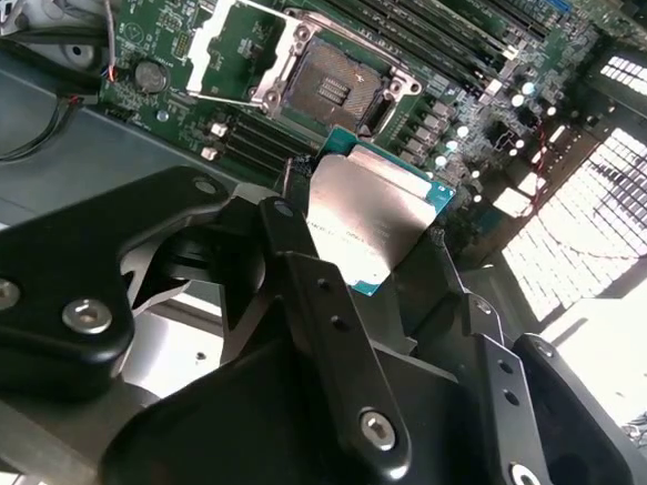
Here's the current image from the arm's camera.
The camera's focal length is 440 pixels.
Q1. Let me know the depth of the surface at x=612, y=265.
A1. 23.7 cm

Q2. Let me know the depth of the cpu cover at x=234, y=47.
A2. 28.7 cm

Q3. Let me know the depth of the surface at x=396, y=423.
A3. 6.5 cm

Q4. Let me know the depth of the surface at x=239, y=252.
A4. 10.8 cm

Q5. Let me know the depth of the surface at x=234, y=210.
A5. 11.2 cm

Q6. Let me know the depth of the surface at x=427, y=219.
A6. 14.7 cm

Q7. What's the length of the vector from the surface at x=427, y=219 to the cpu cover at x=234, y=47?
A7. 20.7 cm

